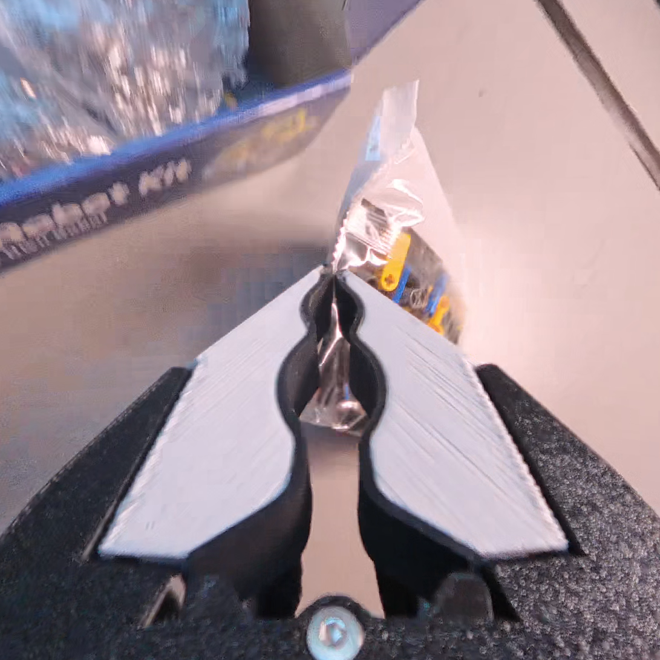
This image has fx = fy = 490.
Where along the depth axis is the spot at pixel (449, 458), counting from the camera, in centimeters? 7.7 cm.
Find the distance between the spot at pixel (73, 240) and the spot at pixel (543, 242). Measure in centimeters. 27.0 cm.
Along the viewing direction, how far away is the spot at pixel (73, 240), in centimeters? 19.3 cm.
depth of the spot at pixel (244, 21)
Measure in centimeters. 20.9 cm.
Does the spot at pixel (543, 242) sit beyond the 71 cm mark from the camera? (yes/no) No.
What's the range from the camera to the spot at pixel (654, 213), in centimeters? 37.5 cm.
